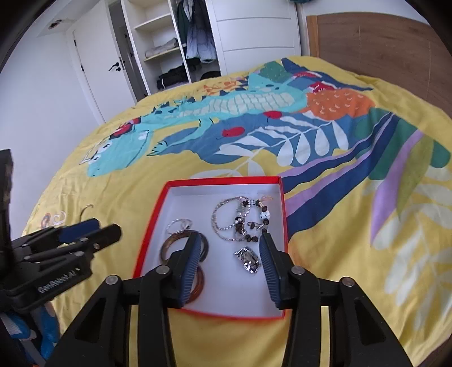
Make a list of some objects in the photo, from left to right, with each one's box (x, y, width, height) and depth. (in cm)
- red white box: [134, 176, 153, 143], 20.2 cm
- brown bangle: [160, 230, 48, 74], 20.0 cm
- silver metal jewelry: [165, 219, 28, 16], 28.2 cm
- silver metal jewelry: [211, 196, 40, 45], 27.4 cm
- silver metal jewelry: [234, 246, 26, 28], 21.6 cm

